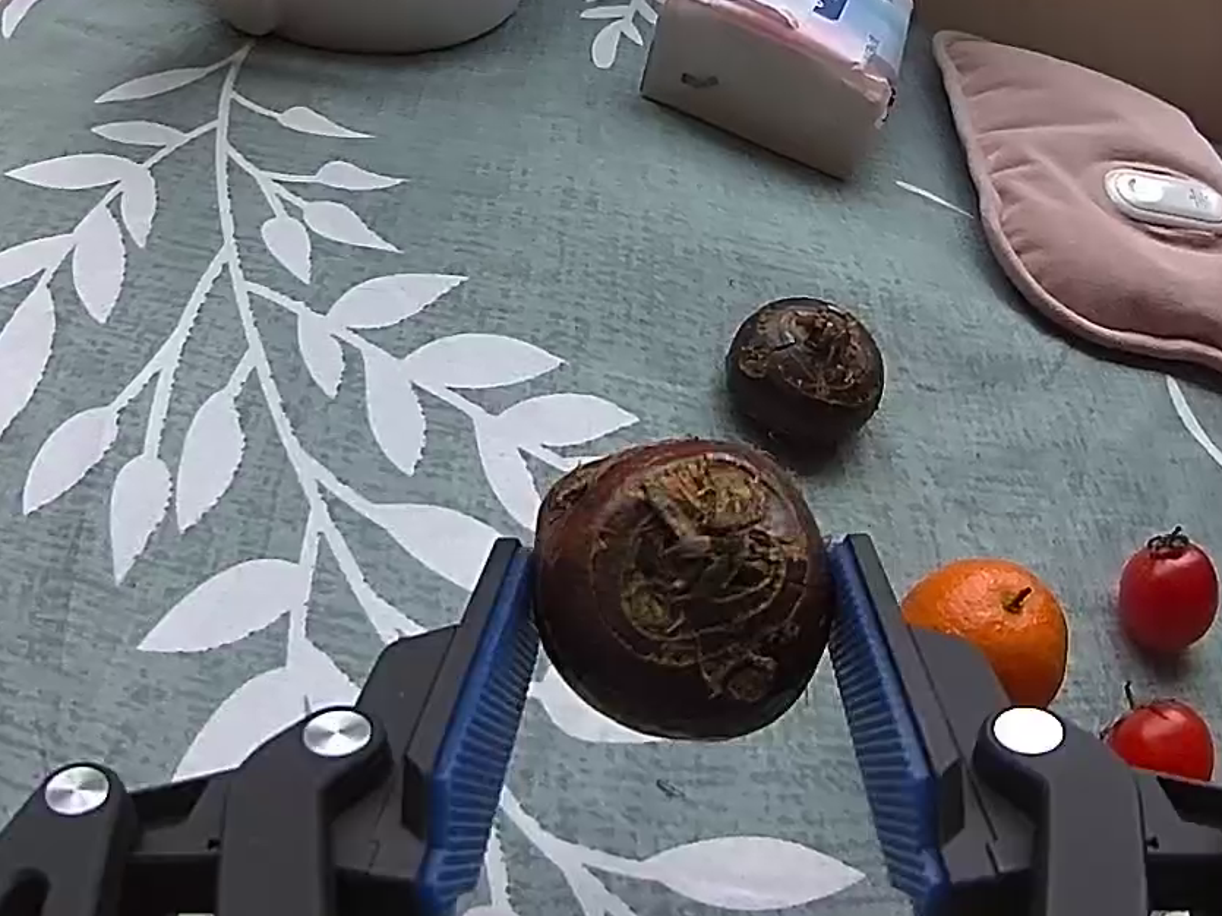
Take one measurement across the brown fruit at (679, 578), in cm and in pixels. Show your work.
Actual span ~ 4.0 cm
Edge pixels: (663, 441), (700, 740)
Apparent span = sqrt((700 - 663)**2 + (740 - 441)**2) = 301 px
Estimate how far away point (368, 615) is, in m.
0.16
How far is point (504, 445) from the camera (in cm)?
20.4
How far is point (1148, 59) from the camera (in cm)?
56.6
